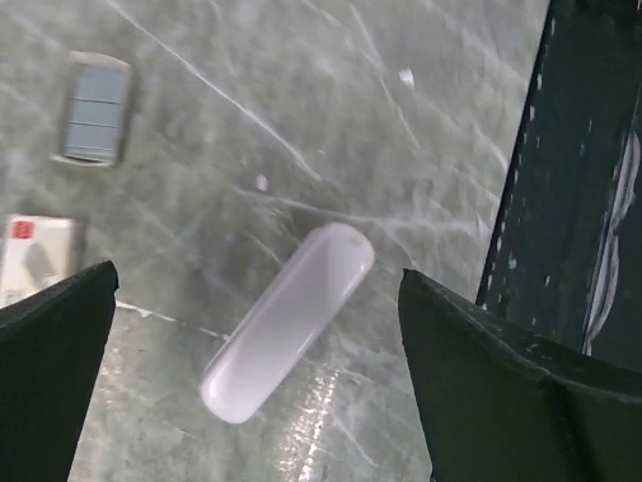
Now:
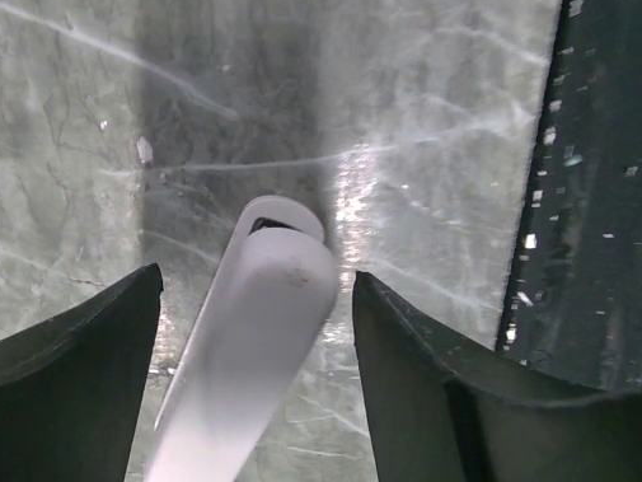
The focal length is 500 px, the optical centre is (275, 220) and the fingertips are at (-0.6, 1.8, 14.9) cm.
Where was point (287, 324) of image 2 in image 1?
[342, 272]
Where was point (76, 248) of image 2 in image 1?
[197, 229]
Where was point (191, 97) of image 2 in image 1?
[298, 162]
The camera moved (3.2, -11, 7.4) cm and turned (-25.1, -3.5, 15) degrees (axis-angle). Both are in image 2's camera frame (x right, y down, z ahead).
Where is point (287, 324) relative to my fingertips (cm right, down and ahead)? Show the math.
Match in image 1: (342, 272)
Lens distortion: small
Without the rotation = (342, 272) rotated by (25.1, 3.5, -15) degrees = (360, 23)
Shift in y = 23 - 324 = -301 px
Pixels from centre = 23 - 220 = -197 px
Depth = (focal length × move down - pixels from centre × move ahead) / shift = (500 × (-11) - (-197) × 7.4) / (-301) = (-5500 - (-1457.8)) / (-301) = -4042.2 / (-301) = 13.4 cm
Right of the camera = (x - centre x) × depth / focal length = (287 - 275) × 13.4 / 500 = 0.3 cm
Down from the camera = (y - centre y) × depth / focal length = (324 - 220) × 13.4 / 500 = 2.8 cm
Offset = (right, down, depth) - fingertips = (0.3, 2.8, 13.4) - (-0.6, 1.8, 14.9) = (0.9, 1.0, -1.5) cm
Between the fingers? yes
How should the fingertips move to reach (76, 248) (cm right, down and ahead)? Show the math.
Match in image 1: (197, 229)
Lens distortion: small
Without the rotation = (197, 229) rotated by (25.1, 3.5, -15) degrees = (198, 19)
Shift in y = 19 - 248 = -229 px
Pixels from centre = 19 - 220 = -201 px
Depth = (focal length × move down - pixels from centre × move ahead) / shift = (500 × (-11) - (-201) × 7.4) / (-229) = (-5500 - (-1487.4)) / (-229) = -4012.6 / (-229) = 17.5 cm
Right of the camera = (x - centre x) × depth / focal length = (76 - 275) × 17.5 / 500 = -7.0 cm
Down from the camera = (y - centre y) × depth / focal length = (248 - 220) × 17.5 / 500 = 1.0 cm
Offset = (right, down, depth) - fingertips = (-7.0, 1.0, 17.5) - (-0.6, 1.8, 14.9) = (-6.4, -0.8, 2.6) cm
Between the fingers? no
